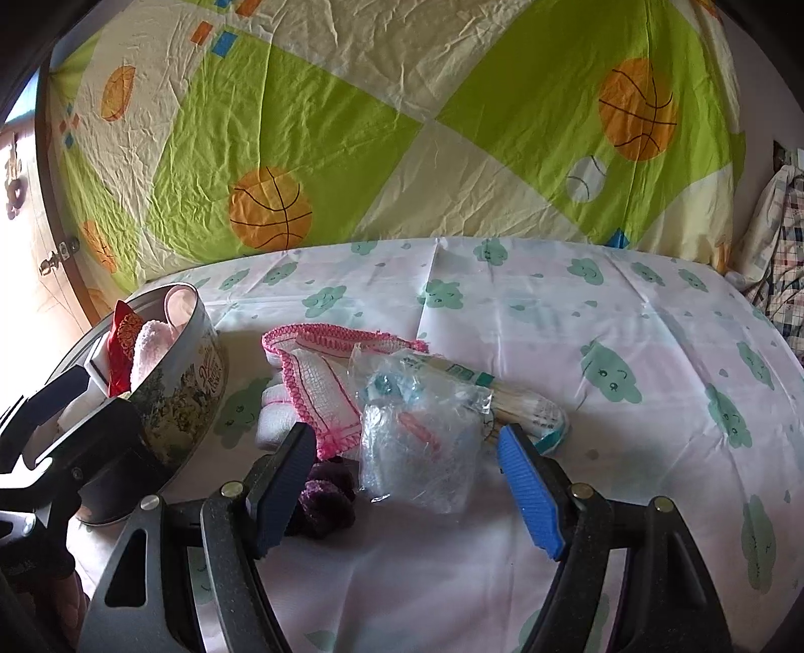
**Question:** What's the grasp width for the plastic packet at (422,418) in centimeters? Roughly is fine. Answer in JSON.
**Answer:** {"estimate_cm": 5}

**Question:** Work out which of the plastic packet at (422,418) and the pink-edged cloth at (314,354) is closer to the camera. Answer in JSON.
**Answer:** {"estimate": "plastic packet"}

